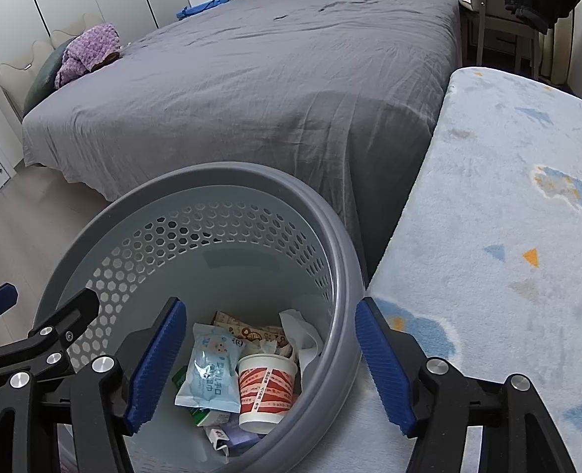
point x=496, y=191 further from lens than the cup seen at x=266, y=391
Reply YES or NO.
Answer: NO
How far back from point x=344, y=276 is point x=265, y=275 along the optical axis? Give it in cm. Reply in plain English.
Answer: From the camera, point x=265, y=275 is more distant than point x=344, y=276 by 17.5 centimetres.
How far away from the viewer does point x=384, y=330 sit? Give it in cm. Reply in plain English.
Answer: The distance from the camera to point x=384, y=330 is 9.6 centimetres.
From this vantage point, how far off is point x=240, y=54? Give it in cm. Reply in plain English.
Answer: The distance from the camera to point x=240, y=54 is 46.1 centimetres.
depth check: point x=333, y=251 beyond point x=216, y=189? Reply YES or NO.
Answer: NO
Work out how far point x=384, y=330 is from the cup seen at x=266, y=391. Give it in cm. Reply in plain English.
Answer: The straight-line distance between point x=384, y=330 and the cup seen at x=266, y=391 is 24.7 centimetres.
